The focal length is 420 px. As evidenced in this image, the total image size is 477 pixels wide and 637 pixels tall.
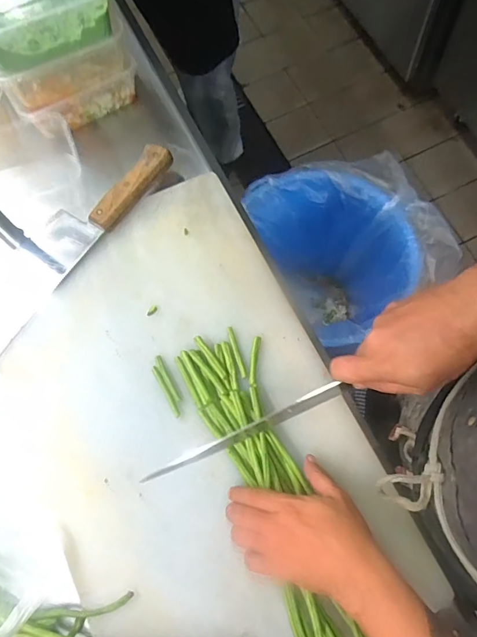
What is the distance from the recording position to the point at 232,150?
1.57 m

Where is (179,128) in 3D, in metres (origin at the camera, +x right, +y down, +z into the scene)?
(-0.083, -0.271, 0.660)

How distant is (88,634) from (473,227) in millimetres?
1792

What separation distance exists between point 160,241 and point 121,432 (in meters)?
0.25

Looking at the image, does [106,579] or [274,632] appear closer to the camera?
[274,632]

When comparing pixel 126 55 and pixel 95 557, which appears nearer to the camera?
pixel 95 557

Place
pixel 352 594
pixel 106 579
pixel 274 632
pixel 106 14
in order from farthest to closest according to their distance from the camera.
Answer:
pixel 106 14 → pixel 106 579 → pixel 274 632 → pixel 352 594

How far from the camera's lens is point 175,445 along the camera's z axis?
1.535ft

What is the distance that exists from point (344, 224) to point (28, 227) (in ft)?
2.71

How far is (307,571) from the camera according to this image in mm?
343

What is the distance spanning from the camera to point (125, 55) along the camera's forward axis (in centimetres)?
61.5

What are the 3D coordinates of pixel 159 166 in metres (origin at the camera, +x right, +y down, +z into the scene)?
(-0.100, -0.193, 0.584)

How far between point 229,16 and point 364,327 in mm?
859

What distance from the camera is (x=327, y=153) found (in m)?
1.73

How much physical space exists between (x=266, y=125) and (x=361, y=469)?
171.6 cm

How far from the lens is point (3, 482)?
1.570 feet

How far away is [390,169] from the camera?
1034 millimetres

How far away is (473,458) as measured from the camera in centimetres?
30.2

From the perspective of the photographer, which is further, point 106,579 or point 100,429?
point 100,429

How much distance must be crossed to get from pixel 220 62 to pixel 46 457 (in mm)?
1175

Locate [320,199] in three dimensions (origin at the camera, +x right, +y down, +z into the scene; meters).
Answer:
(0.215, -0.297, 1.101)

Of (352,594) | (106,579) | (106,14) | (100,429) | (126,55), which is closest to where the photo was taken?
(352,594)

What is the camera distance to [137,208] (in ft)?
1.93
